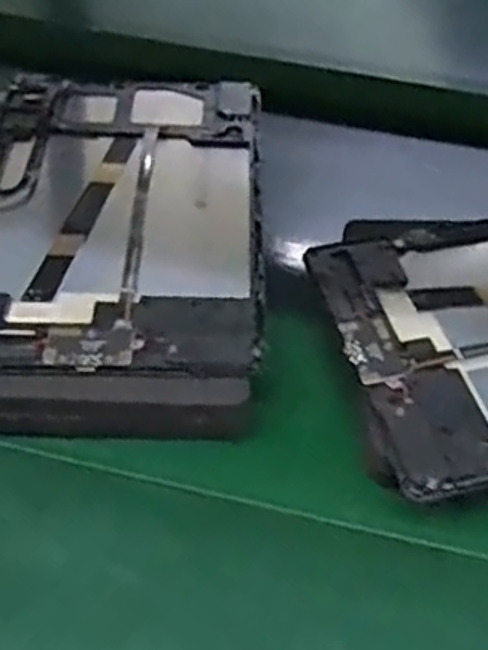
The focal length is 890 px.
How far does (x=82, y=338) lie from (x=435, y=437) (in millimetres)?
156

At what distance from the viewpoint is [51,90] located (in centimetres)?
53.3

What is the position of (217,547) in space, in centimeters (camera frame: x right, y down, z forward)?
(-1.0, 8.6, 34.6)

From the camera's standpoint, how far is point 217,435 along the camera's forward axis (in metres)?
0.387

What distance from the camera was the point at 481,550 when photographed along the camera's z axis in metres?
0.344

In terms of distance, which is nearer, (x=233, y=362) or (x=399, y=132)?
(x=233, y=362)

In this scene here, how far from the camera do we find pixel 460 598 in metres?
0.334

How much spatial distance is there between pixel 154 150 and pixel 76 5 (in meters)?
0.527

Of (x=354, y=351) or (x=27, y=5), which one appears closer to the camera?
(x=354, y=351)

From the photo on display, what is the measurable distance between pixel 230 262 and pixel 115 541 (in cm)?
14.5

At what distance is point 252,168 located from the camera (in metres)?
0.491

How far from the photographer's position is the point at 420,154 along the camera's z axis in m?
0.575

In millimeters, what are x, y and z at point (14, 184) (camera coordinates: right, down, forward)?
(-120, -74, 472)

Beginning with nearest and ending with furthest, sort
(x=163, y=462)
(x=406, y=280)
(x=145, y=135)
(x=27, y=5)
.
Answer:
1. (x=163, y=462)
2. (x=406, y=280)
3. (x=145, y=135)
4. (x=27, y=5)

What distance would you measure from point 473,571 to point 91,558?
146mm

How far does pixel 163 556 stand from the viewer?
1.132 ft

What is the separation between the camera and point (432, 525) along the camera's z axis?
0.354 m

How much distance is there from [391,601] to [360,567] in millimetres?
17

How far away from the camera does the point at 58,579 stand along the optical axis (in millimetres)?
342

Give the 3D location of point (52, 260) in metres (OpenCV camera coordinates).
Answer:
(-0.091, -0.031, 0.431)

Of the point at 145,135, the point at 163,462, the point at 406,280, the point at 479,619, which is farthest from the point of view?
the point at 145,135

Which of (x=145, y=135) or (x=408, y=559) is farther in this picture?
(x=145, y=135)

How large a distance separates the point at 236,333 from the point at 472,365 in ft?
0.343
